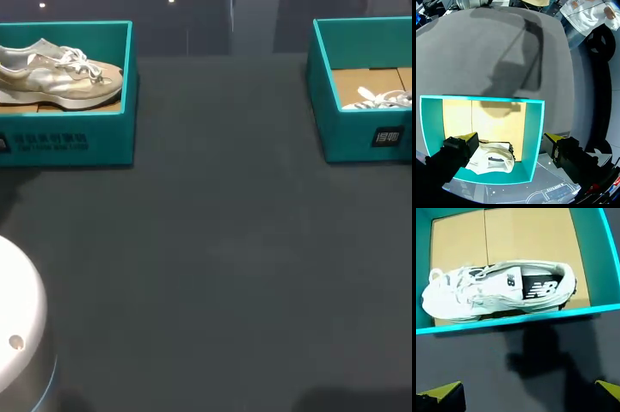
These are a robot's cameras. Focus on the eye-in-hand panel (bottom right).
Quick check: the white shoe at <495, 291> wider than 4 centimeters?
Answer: yes
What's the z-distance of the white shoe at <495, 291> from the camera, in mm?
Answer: 275 millimeters
